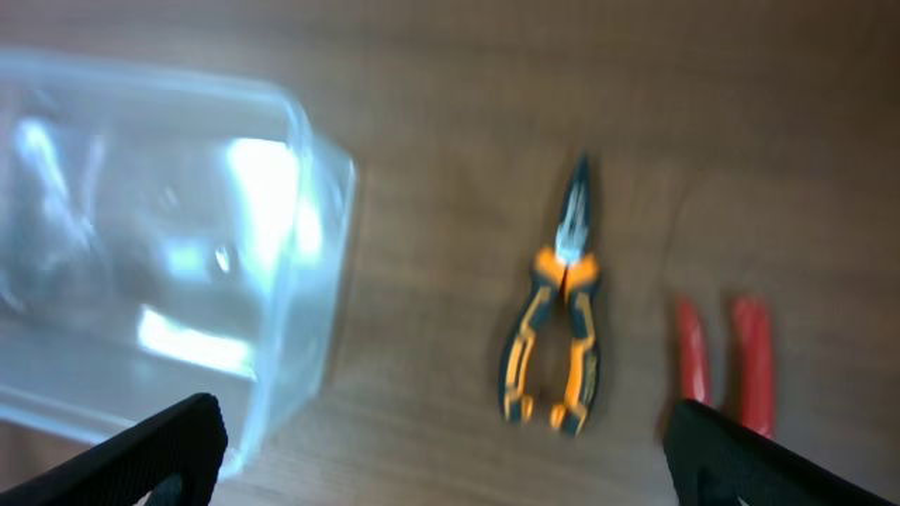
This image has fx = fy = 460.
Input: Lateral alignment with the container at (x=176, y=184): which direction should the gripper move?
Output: Left
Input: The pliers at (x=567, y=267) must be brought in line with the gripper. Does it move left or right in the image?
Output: Left
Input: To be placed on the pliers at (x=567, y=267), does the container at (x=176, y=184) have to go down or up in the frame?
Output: Down
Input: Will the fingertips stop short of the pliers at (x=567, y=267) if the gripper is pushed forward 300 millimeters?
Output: Nope
